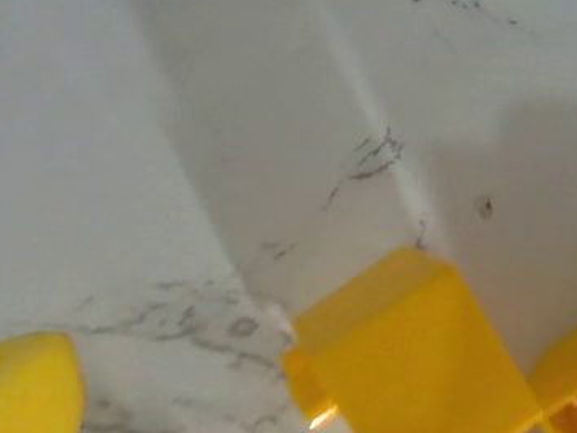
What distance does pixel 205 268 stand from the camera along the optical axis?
0.133 m

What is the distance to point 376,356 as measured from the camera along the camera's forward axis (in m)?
0.105

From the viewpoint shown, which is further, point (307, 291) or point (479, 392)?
point (307, 291)

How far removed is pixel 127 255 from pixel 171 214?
1.2 cm

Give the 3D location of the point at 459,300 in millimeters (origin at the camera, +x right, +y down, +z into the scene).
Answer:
(29, 14, 106)

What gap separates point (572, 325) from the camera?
141 millimetres

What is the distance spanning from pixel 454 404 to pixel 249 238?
0.052 metres

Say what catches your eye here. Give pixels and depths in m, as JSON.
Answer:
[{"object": "yellow sloped brick", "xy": [402, 353], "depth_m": 0.105}]

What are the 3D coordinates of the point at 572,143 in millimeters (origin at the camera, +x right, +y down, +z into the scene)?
(64, -16, 139)

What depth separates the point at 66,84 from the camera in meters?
0.128

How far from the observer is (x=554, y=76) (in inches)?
5.41

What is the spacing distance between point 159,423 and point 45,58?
7.5cm

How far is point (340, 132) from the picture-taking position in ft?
0.438

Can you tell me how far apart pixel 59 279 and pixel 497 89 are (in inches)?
3.89

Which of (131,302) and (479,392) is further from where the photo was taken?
(131,302)

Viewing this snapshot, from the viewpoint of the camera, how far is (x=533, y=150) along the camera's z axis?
13.8 cm

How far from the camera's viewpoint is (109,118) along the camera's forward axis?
0.424ft
